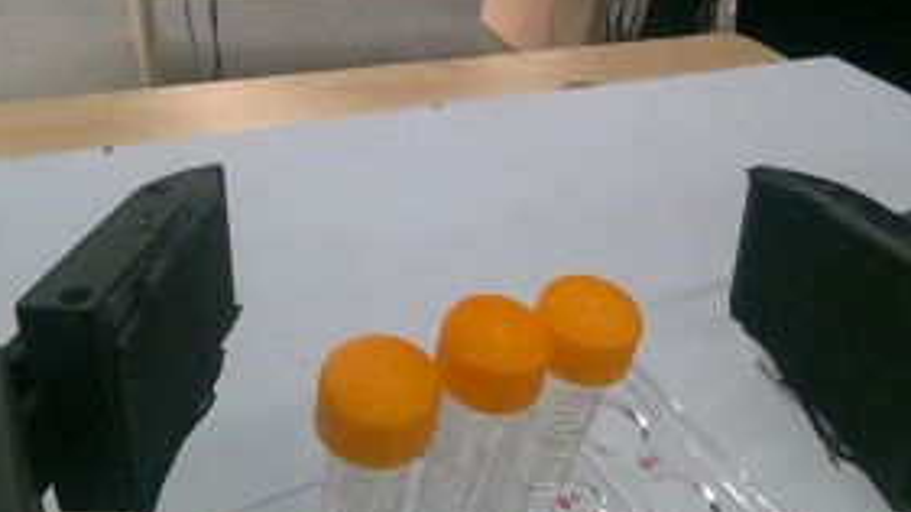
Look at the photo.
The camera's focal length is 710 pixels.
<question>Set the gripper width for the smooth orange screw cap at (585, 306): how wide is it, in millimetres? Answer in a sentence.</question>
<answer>The smooth orange screw cap at (585, 306) measures 17 millimetres across.</answer>
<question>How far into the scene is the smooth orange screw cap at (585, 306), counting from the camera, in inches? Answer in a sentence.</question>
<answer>The smooth orange screw cap at (585, 306) lies at roughly 5.4 inches from the camera.</answer>
